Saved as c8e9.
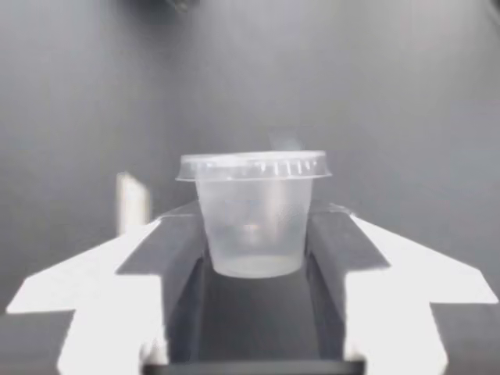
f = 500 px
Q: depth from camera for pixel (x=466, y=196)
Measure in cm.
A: 30.1 cm from the camera.
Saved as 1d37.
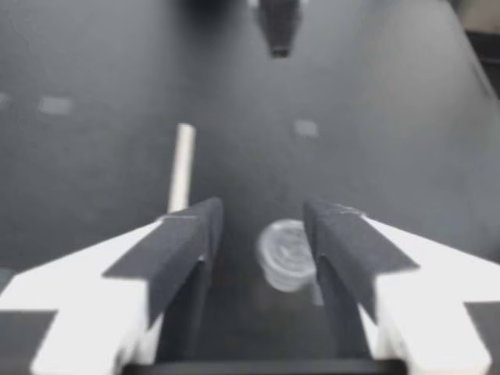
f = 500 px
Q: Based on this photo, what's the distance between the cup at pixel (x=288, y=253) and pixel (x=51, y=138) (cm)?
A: About 20.9 cm.
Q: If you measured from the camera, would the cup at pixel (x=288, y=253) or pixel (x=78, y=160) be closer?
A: Looks like the cup at pixel (x=288, y=253).
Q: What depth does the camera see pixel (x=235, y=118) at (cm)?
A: It's about 43.0 cm away.
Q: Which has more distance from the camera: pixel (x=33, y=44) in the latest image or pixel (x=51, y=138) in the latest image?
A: The more distant is pixel (x=33, y=44) in the latest image.
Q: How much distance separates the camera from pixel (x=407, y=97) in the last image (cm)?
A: The camera is 48.5 cm from pixel (x=407, y=97) in the last image.
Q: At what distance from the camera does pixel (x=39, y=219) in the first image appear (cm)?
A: Pixel (x=39, y=219) in the first image sits about 28.9 cm away.
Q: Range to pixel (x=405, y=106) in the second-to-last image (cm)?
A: That's 34.1 cm.
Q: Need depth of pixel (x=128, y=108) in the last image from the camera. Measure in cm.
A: Roughly 41.8 cm from the viewpoint.
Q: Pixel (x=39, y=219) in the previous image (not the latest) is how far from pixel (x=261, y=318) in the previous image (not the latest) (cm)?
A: About 14.2 cm apart.
